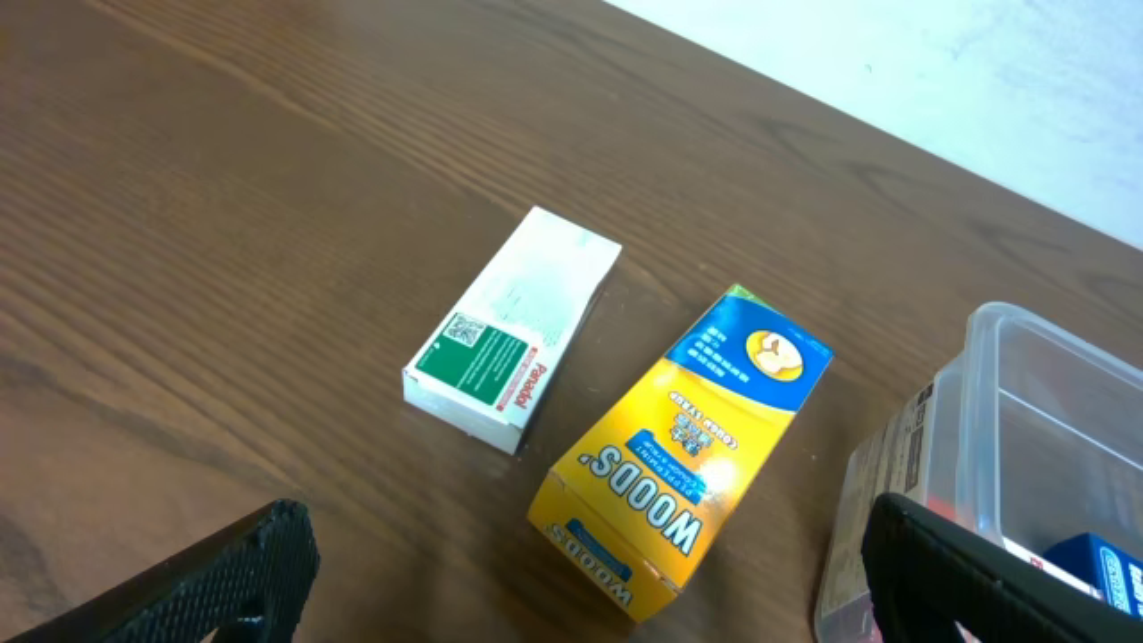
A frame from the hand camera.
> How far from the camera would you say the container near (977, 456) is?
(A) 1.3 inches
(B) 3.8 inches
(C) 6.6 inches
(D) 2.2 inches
(C) 6.6 inches
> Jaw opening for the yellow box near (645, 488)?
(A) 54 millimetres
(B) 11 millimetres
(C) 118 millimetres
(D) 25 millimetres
(A) 54 millimetres
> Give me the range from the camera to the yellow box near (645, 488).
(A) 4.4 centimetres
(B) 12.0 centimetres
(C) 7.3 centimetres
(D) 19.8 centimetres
(D) 19.8 centimetres
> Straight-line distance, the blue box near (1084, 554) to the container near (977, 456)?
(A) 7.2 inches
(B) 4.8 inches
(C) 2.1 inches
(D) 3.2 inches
(B) 4.8 inches
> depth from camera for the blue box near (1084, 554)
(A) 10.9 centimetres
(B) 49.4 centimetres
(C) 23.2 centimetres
(C) 23.2 centimetres
